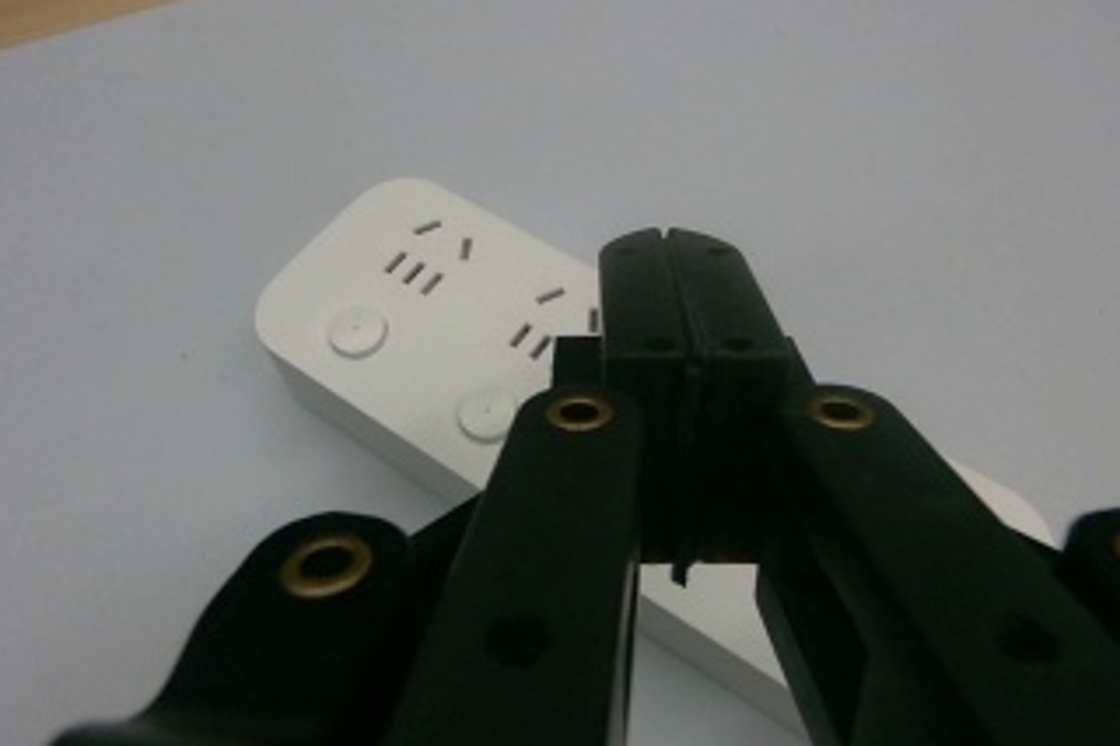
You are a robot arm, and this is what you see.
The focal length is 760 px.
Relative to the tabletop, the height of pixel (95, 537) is 0.0 inches.
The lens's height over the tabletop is 7.9 inches.
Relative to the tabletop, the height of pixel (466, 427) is 1.3 inches.
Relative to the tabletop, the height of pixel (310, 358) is 1.2 inches.
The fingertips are 4.4 inches off the tabletop.
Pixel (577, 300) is 1.2 inches above the tabletop.
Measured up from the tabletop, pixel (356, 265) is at 1.2 inches.
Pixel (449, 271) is 1.2 inches above the tabletop.
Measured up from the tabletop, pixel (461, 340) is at 1.2 inches.
